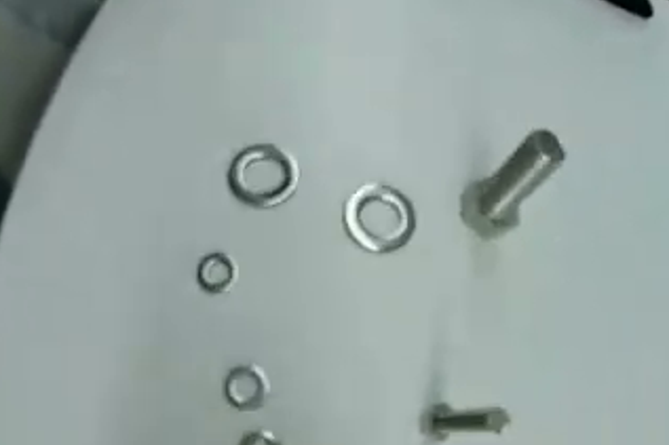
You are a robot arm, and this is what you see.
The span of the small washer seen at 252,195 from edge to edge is 3.5 centimeters.
